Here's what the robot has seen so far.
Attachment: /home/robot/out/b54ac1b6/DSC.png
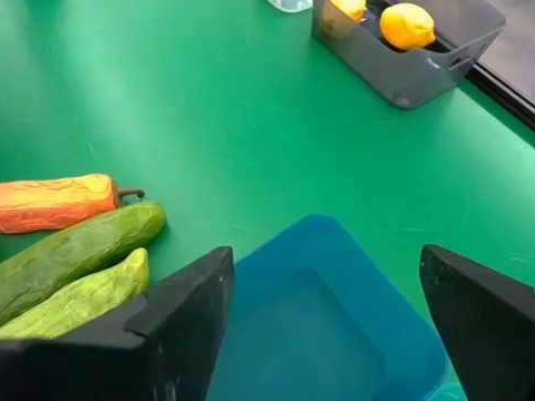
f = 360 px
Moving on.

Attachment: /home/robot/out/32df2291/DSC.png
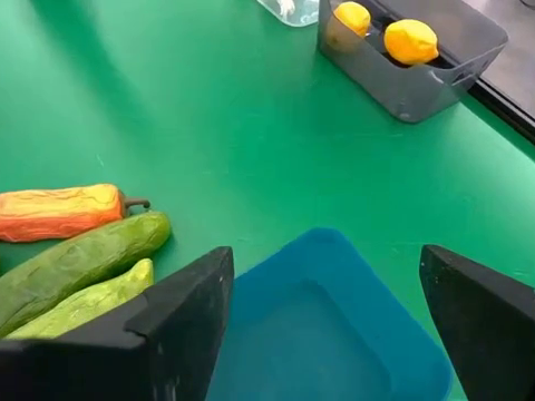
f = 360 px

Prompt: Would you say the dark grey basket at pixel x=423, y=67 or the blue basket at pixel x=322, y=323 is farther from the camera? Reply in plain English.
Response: It would be the dark grey basket.

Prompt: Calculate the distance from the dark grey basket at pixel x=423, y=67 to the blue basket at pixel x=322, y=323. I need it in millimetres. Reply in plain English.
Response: Around 270 mm, point to point.

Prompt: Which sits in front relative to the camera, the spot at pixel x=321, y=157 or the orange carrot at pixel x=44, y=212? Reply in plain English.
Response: Should be the orange carrot at pixel x=44, y=212.

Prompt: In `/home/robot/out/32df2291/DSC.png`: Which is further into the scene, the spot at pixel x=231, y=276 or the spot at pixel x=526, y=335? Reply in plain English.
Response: My answer is the spot at pixel x=231, y=276.

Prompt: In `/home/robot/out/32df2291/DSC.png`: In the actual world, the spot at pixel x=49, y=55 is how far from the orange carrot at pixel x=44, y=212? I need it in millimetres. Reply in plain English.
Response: I'd say 245 mm.

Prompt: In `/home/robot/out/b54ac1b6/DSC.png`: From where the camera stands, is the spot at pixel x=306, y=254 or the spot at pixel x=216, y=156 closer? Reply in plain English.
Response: I'd say the spot at pixel x=306, y=254.

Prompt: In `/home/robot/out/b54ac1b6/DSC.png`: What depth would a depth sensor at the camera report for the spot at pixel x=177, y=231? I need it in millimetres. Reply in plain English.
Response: Estimated at 318 mm.

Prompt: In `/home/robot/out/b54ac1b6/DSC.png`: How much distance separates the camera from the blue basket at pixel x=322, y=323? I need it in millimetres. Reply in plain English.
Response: About 278 mm from the camera.

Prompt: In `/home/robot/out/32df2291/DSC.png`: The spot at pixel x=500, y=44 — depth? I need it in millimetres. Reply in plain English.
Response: It's about 394 mm away.

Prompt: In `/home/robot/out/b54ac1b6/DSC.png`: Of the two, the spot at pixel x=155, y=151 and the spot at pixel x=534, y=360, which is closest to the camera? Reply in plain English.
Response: I'd say the spot at pixel x=534, y=360.

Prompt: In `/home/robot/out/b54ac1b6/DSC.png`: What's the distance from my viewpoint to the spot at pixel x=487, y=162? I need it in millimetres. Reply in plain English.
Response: Close to 378 mm.

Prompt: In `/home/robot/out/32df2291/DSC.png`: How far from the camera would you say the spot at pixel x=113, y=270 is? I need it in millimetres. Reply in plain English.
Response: The depth is 270 mm.

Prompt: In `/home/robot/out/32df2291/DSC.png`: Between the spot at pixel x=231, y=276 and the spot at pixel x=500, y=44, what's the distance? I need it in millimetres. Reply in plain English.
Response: About 453 mm, straight-line.

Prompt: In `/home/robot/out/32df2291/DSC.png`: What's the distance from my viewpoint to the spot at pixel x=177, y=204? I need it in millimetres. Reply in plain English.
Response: About 341 mm.

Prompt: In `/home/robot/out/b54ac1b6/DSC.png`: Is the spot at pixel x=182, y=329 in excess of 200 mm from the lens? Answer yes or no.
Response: No

